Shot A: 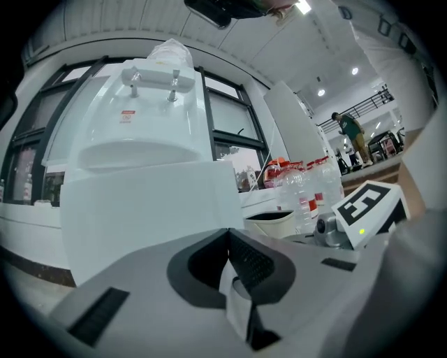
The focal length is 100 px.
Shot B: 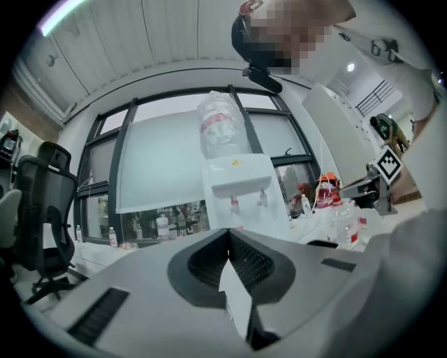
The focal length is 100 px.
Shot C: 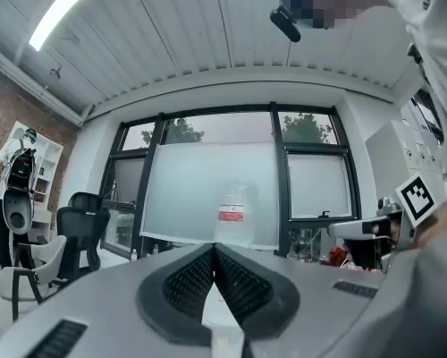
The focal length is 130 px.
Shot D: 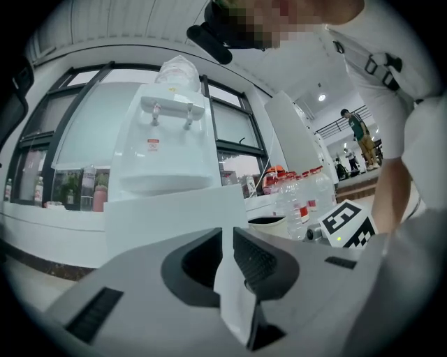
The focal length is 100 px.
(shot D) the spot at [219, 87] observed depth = 1.681 m
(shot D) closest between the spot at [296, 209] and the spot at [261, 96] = the spot at [296, 209]
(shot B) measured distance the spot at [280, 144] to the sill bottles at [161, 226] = 1.578 m
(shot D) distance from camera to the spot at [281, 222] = 0.503 m
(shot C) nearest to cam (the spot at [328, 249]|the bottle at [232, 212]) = the bottle at [232, 212]
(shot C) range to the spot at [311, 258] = 1.240 m
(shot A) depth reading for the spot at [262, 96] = 1.437 m
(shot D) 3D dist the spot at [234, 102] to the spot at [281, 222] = 2.142 m
